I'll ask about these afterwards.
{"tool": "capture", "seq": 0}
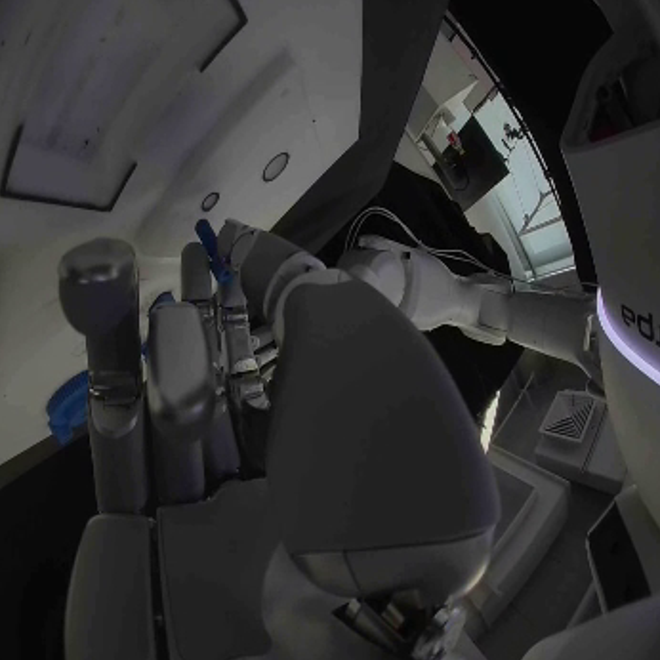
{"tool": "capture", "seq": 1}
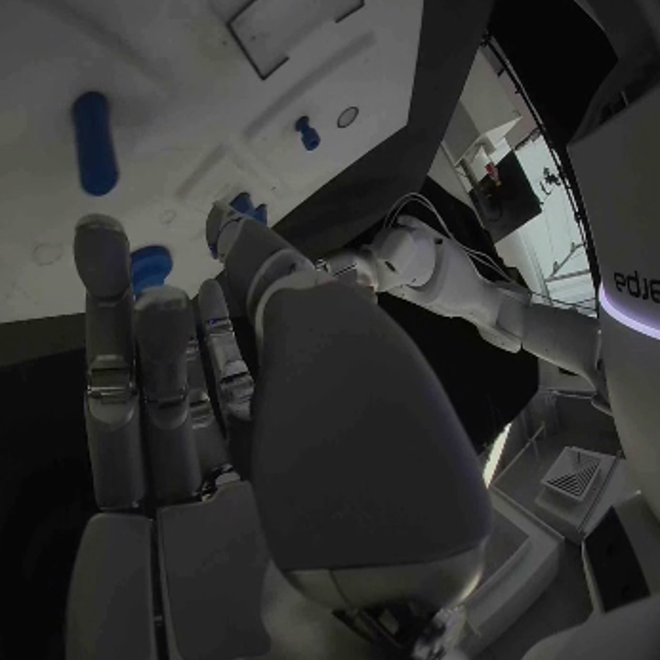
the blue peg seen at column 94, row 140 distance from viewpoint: 60mm.
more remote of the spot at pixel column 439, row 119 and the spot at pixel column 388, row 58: The spot at pixel column 439, row 119.
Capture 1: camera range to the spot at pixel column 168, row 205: 165mm.
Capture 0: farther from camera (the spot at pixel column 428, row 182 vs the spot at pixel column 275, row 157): The spot at pixel column 428, row 182.
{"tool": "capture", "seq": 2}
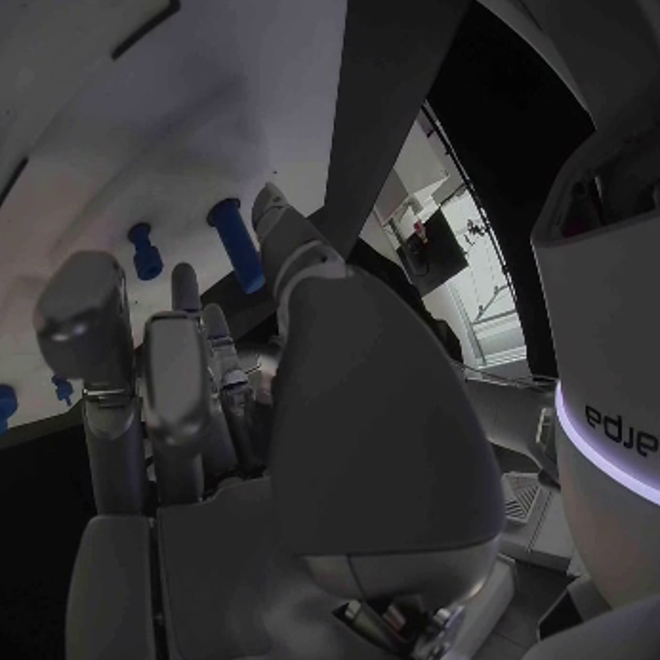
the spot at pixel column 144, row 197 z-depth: 85mm.
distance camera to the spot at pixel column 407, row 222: 1665mm.
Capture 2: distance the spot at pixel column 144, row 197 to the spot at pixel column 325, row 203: 186mm.
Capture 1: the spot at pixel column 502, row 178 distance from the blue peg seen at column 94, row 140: 1940mm.
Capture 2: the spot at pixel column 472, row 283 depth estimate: 3391mm.
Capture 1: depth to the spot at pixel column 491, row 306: 485mm.
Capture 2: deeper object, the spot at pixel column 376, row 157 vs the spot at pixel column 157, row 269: The spot at pixel column 376, row 157.
